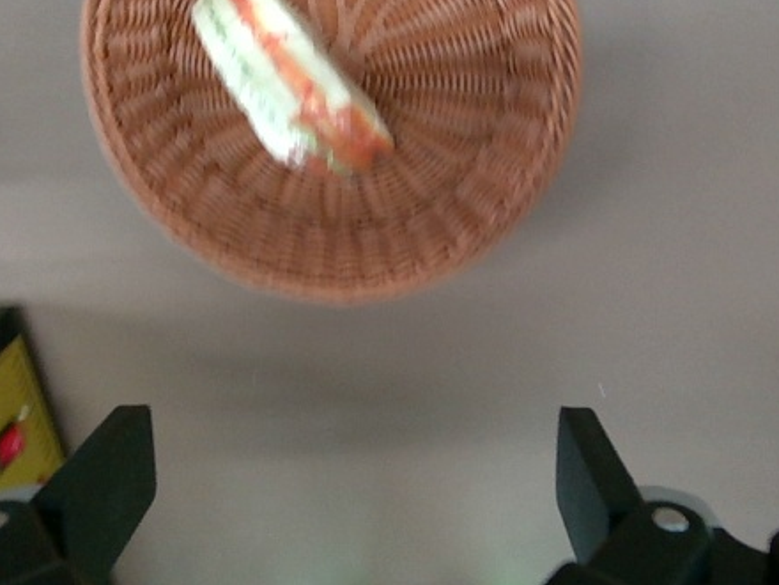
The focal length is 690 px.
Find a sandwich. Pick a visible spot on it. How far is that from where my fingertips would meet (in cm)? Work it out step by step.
Where the fingertips would meet: at (361, 417), depth ≈ 16.3 cm
Sandwich: at (291, 70), depth ≈ 35.1 cm
Forward = object depth - fingertip depth = 35.1 - 16.3 = 18.8 cm
Right of the fingertips ≈ -5.0 cm
Down from the fingertips ≈ -11.7 cm
Distance = √(forward² + right² + down²) = √(18.8² + (-5.0)² + (-11.7)²) = 22.7 cm
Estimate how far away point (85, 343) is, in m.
0.54
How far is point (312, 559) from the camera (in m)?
0.62
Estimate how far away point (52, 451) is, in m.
0.56
